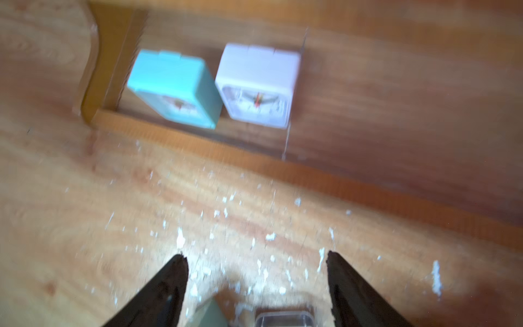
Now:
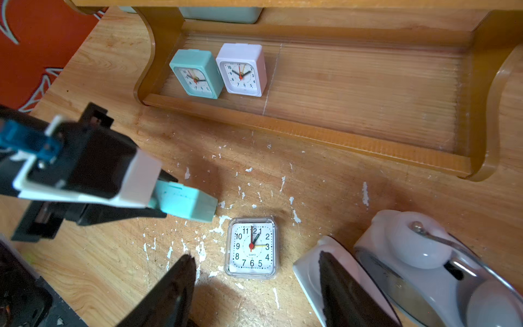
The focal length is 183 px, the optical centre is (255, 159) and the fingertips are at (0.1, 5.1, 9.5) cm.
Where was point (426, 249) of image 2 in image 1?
out of view
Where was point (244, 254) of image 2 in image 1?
out of view
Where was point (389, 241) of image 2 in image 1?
out of view
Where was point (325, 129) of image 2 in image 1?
[387, 188]
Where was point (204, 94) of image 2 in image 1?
[193, 120]
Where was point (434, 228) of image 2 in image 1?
out of view
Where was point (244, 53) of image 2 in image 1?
[268, 71]
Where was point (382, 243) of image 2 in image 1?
out of view
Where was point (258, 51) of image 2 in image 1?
[294, 69]
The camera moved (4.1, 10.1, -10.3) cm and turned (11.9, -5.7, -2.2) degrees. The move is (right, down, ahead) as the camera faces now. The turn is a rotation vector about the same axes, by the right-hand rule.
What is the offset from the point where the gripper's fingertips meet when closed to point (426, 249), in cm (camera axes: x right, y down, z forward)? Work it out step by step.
Same point in image 1: out of view, so can't triangulate
Depth ≈ 12.1 cm
Right of the camera ≈ 11.3 cm
Down from the camera ≈ 5.6 cm
From the fingertips = (right, down, depth) - fingertips = (11.3, 5.6, 12.1) - (0.1, 5.1, 9.5) = (11.2, 0.5, 2.6) cm
Between the fingers? no
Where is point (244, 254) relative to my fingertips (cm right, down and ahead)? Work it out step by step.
Same point in image 1: out of view, so can't triangulate
Depth ≈ 21.7 cm
Right of the camera ≈ -1.3 cm
Down from the camera ≈ 10.5 cm
From the fingertips = (right, down, depth) - fingertips = (-1.3, 10.5, 21.7) - (0.1, 5.1, 9.5) = (-1.4, 5.4, 12.2) cm
Between the fingers? no
